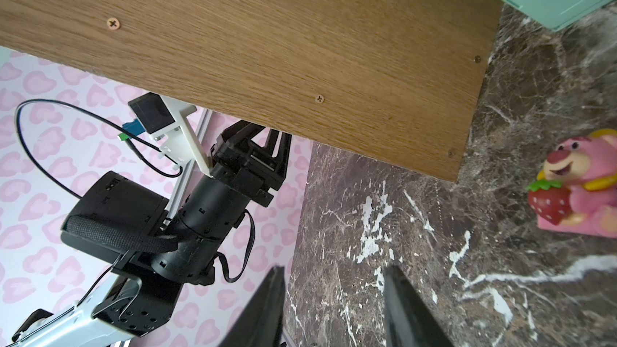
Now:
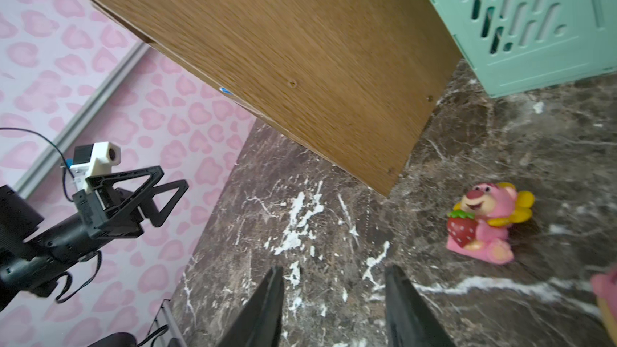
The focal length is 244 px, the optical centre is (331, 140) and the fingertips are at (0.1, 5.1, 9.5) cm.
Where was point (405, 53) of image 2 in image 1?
[432, 23]
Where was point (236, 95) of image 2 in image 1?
[272, 127]
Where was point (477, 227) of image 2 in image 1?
[569, 196]
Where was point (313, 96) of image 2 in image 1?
[343, 104]
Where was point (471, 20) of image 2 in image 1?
out of view
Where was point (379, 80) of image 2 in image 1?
[409, 62]
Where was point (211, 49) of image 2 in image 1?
[240, 95]
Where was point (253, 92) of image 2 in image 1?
[286, 120]
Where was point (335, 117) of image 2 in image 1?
[372, 116]
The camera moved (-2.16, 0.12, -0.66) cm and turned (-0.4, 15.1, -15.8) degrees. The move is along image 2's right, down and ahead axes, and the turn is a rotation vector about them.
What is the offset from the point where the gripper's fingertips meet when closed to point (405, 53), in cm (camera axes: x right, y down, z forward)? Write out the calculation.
In image 1: (432, 23)
Lens distortion: small, but non-square pixels can throw off triangulation
Depth ≈ 26.5 cm
Right of the camera ≈ 8.0 cm
Down from the camera ≈ -8.8 cm
From the fingertips = (right, down, depth) − fingertips = (8.0, -8.8, 26.5) − (0.1, 5.1, 9.5) = (7.9, -13.9, 17.0) cm
Between the fingers? no
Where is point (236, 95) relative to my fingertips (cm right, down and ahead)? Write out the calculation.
In image 1: (272, 127)
Lens distortion: small
With the camera's turn undone = (272, 127) rotated by (0.4, -15.1, 15.8) degrees = (205, 97)
Disparity in x = 205 − 236 = -31 px
Pixels from centre = 205 − 331 = -126 px
Depth = (focal length × move right − pixels from centre × move ahead) ÷ disparity = (244 × (-2.16) − (-126) × (-0.66)) ÷ (-31) = (-527.04 − 83.16) ÷ (-31) = -610.2 ÷ (-31) = 19.7 cm
Right of the camera = (x − centre x) × depth ÷ focal length = (236 − 331) × 19.7 ÷ 244 = -7.7 cm
Down from the camera = (y − centre y) × depth ÷ focal length = (95 − 140) × 19.7 ÷ 244 = -3.6 cm
From the fingertips = (right, down, depth) − fingertips = (-7.7, -3.6, 19.7) − (0.1, 5.1, 9.5) = (-7.8, -8.7, 10.2) cm
Between the fingers? no
